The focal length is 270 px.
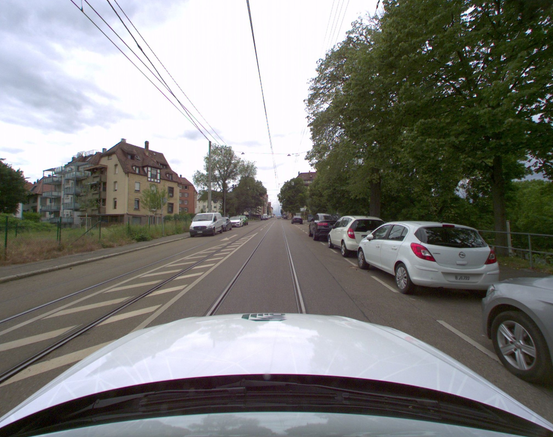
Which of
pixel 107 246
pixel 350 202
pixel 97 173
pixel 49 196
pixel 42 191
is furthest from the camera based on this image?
pixel 42 191

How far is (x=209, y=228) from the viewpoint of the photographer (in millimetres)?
20170

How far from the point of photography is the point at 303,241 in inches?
605

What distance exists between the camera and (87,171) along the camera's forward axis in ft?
168

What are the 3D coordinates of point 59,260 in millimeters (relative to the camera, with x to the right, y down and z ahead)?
(-7745, 1497, 9096)

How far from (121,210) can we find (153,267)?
140 ft

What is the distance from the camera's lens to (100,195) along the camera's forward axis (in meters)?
45.3

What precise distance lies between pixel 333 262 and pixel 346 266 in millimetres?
670

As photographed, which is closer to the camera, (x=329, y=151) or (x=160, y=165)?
(x=329, y=151)

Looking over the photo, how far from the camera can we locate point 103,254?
10569 millimetres

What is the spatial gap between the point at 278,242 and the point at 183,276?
8173mm

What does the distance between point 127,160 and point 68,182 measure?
18014mm

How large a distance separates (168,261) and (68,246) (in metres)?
5.72

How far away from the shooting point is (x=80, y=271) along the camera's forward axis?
7.47m

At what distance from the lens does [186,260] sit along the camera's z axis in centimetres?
918

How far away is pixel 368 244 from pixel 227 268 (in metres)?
4.02

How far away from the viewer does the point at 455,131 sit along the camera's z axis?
752 cm

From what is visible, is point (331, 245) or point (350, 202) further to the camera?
point (350, 202)

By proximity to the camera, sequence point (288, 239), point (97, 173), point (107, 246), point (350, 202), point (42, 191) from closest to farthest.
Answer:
point (107, 246)
point (288, 239)
point (350, 202)
point (97, 173)
point (42, 191)

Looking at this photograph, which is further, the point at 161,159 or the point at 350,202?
the point at 161,159

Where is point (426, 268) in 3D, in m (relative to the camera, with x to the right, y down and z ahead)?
(2.80, 0.93, 5.22)

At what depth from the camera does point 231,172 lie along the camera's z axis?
227 ft

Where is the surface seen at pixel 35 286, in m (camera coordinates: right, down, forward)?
(-5.41, 1.52, 5.70)
